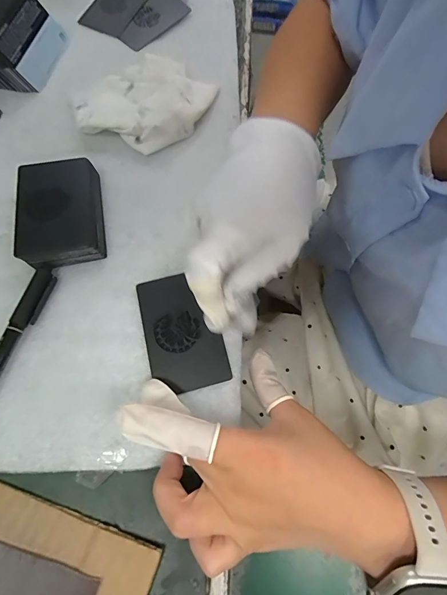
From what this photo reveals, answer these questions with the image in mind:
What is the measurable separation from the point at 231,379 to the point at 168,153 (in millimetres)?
211

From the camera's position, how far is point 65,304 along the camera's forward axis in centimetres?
26.2

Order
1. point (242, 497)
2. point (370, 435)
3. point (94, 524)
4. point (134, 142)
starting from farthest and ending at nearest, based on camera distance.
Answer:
point (370, 435) > point (134, 142) > point (94, 524) > point (242, 497)

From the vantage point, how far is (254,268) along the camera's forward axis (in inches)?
8.35

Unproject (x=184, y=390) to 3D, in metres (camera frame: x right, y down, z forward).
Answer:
(-0.026, 0.062, 0.242)

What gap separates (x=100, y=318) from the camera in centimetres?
26.0

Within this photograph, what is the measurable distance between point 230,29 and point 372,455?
1.569 ft

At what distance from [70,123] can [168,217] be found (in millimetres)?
136

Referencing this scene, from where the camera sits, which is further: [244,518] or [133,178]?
[133,178]

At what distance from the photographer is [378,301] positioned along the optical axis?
25.5 cm

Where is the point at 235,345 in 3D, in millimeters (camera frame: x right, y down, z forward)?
(9, 34, 256)

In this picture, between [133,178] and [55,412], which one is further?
[133,178]

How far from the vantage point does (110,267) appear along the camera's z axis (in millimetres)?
276

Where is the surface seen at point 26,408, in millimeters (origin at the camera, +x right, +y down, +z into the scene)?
(-126, 71, 235)

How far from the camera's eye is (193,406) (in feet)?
0.785

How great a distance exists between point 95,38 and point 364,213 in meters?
0.356

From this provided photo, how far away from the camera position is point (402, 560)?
18.4 cm

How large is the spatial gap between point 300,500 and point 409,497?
2.47 inches

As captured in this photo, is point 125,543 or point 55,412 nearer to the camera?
point 125,543

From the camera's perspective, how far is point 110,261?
0.913 feet

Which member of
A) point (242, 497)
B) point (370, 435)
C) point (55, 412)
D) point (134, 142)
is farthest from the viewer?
point (370, 435)

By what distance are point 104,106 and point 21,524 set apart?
31.8 centimetres

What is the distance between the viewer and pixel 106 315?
10.29 inches
